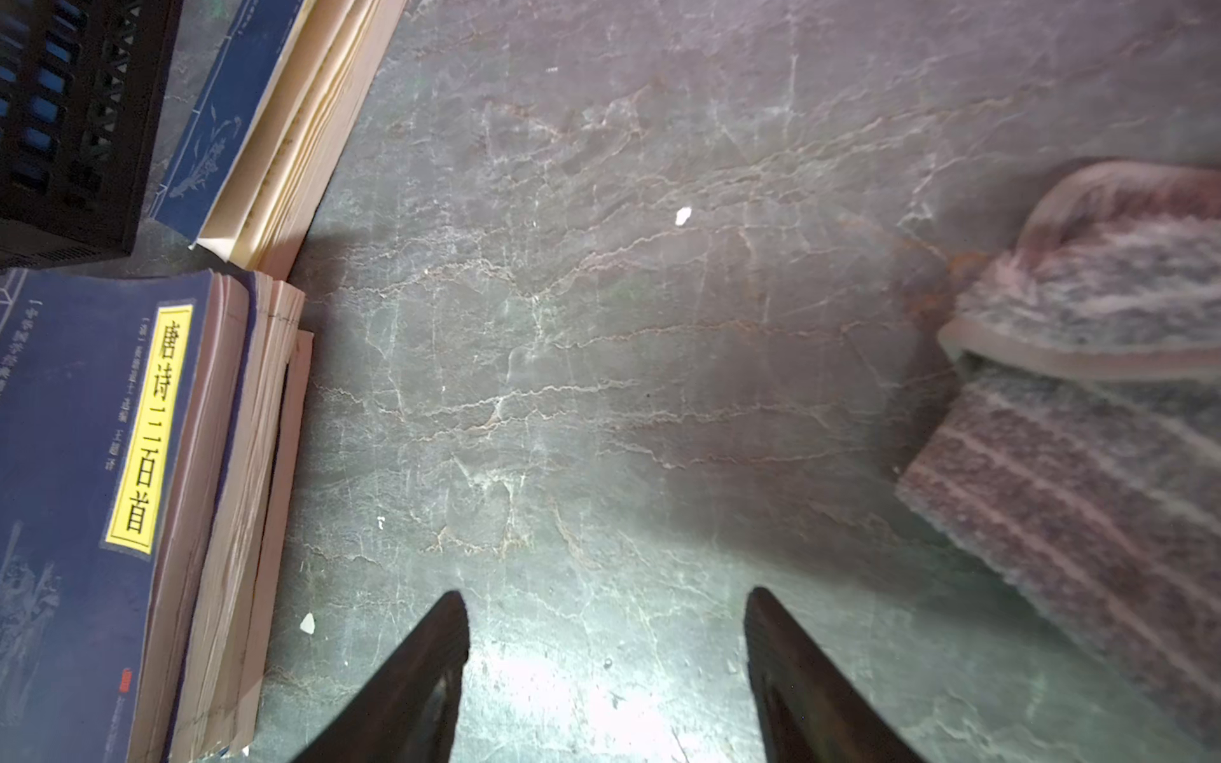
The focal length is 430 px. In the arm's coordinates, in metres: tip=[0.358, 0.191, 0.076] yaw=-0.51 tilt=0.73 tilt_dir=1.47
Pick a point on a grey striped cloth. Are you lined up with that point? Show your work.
Grey striped cloth: pixel (1091, 409)
Spot straight below the gripper: (665, 563)
Error right in the picture ≈ 0.109 m
Error up in the picture ≈ 0.045 m
Picture right, in the arm's axes = (cos(yaw), sin(yaw)) = (cos(-0.51), sin(-0.51)) = (0.873, -0.488)
Picture up, in the arm's axes = (-sin(yaw), cos(yaw)) = (0.488, 0.873)
Move = error right · picture right + error up · picture up = 0.109 · (0.873, -0.488) + 0.045 · (0.488, 0.873) = (0.117, -0.014) m
New position = tip + move = (0.358, 0.191) + (0.117, -0.014) = (0.475, 0.177) m
Distance to move = √(0.117² + (-0.014)²) = 0.118 m
Lined up (within 0.02 m)? 0.118 ≥ 0.02, so no
